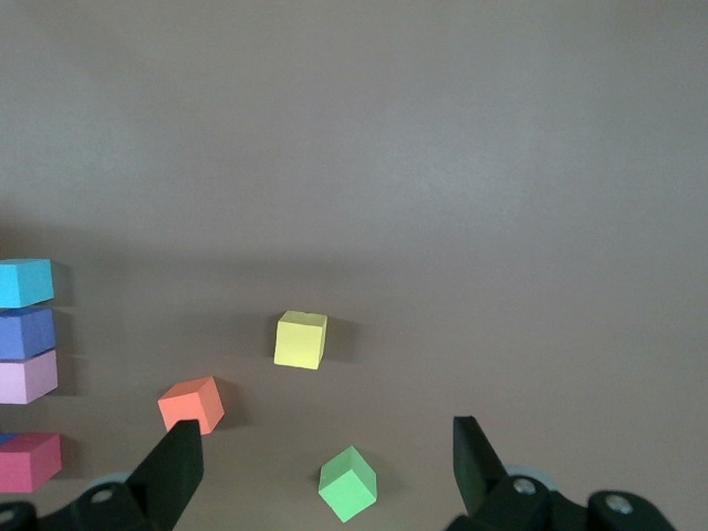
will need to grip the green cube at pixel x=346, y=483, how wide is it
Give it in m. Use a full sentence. A grasp on the green cube at pixel x=346, y=483 requires a jaw opening of about 0.082 m.
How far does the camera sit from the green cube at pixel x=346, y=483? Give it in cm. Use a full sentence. Measured from the camera, the green cube at pixel x=346, y=483 is 59.4 cm away.
